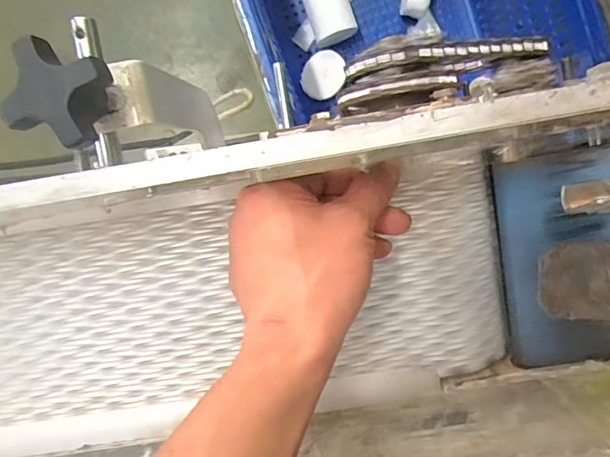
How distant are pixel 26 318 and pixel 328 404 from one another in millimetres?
212

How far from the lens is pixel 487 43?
34.5 cm

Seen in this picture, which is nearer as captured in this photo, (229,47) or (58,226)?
(58,226)

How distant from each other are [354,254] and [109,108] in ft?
0.448

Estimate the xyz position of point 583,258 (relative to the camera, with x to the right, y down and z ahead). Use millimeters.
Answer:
(155, 17, 272)

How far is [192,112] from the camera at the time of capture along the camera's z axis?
30.4 centimetres

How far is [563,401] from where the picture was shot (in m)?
0.273

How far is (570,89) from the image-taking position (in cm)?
22.1

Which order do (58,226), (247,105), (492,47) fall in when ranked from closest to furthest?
(58,226) < (492,47) < (247,105)

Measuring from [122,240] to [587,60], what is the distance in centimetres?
72.4

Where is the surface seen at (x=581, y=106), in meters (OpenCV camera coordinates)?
(0.126, -0.055, 0.222)

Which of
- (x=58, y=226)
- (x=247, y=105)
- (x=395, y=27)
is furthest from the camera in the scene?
(x=395, y=27)

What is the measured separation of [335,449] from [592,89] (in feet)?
0.722

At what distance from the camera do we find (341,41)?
1011 mm

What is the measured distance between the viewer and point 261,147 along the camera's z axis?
22.6 centimetres

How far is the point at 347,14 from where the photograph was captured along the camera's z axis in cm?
98.8

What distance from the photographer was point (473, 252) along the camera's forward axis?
1.082ft

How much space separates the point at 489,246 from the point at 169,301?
222 mm

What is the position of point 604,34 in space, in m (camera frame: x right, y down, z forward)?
(0.421, -0.273, 0.688)

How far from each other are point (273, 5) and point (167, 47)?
28.2 cm

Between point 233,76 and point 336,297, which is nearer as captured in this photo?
point 336,297

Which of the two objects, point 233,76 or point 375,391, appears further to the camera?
point 233,76

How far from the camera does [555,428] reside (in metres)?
0.253
